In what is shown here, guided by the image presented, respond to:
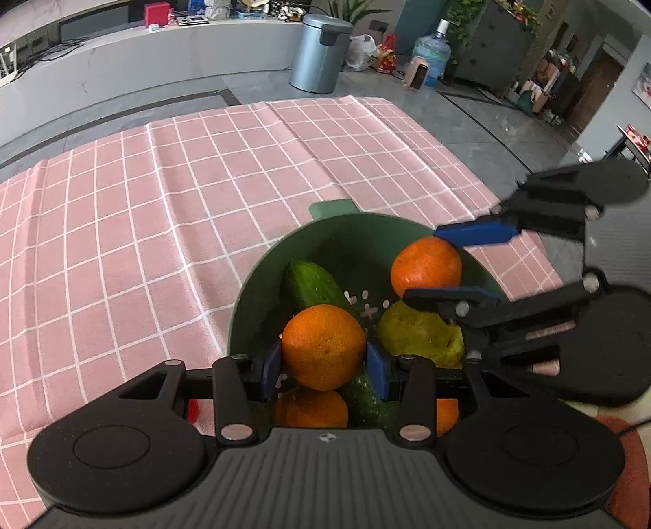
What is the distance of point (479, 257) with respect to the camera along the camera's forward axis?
33.2cm

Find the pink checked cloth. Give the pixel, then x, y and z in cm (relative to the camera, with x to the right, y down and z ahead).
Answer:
(163, 212), at (-15.8, -5.7, 25.9)

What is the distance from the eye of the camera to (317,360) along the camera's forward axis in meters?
0.135

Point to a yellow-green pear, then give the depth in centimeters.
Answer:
(419, 334), 18.8 centimeters

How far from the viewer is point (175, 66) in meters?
1.081

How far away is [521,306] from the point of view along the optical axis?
0.106 metres

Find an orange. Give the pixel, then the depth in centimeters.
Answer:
(324,346), 13.6 centimeters

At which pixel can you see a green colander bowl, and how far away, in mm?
(322,236), 195 mm

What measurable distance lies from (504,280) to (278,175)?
293 mm

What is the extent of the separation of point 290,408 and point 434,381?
0.334 ft

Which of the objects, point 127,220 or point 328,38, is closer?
point 127,220

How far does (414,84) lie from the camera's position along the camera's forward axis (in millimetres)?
1694

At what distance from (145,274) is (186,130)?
218 millimetres

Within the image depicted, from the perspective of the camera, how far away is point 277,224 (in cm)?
28.5

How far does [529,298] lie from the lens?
0.343 ft

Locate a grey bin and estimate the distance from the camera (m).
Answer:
[320, 53], 1.145 m

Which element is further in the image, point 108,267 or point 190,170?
point 190,170

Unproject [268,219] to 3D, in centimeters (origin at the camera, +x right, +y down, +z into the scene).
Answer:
(-5.6, -4.9, 28.5)

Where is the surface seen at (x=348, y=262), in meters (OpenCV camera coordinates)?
(0.016, -0.007, 0.226)

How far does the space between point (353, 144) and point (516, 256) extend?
0.276 meters

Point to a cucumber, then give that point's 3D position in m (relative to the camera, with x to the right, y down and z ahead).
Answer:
(311, 285), at (-0.009, 0.008, 0.181)

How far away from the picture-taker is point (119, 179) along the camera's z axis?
267 millimetres
